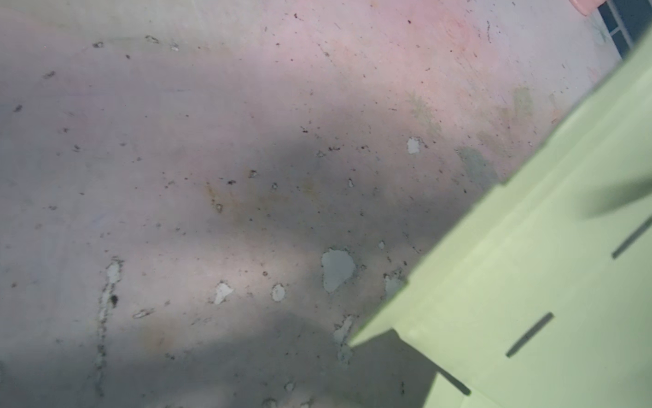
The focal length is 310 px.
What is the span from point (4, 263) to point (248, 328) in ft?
0.262

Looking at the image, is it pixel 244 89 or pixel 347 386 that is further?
pixel 244 89

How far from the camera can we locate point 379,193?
18.1cm

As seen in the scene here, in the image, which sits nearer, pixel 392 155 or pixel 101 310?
pixel 101 310

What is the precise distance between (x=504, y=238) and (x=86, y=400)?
5.29 inches

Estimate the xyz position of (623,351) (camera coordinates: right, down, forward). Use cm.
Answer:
(12.1, 5.5, 11.4)

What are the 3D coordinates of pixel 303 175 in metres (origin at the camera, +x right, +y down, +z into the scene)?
(-0.011, -0.012, 0.163)

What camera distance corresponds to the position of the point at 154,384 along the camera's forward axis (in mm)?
103

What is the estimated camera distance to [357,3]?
0.236 m

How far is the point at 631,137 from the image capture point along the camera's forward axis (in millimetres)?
75

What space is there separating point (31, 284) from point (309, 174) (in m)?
0.114

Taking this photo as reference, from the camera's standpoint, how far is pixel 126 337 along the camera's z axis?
106 millimetres

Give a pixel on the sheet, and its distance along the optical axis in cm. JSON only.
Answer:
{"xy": [577, 331], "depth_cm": 10.5}

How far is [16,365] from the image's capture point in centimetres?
9.2

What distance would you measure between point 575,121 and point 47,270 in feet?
0.515

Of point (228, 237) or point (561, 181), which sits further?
point (228, 237)

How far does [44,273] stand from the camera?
0.105 m

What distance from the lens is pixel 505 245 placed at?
3.17 inches
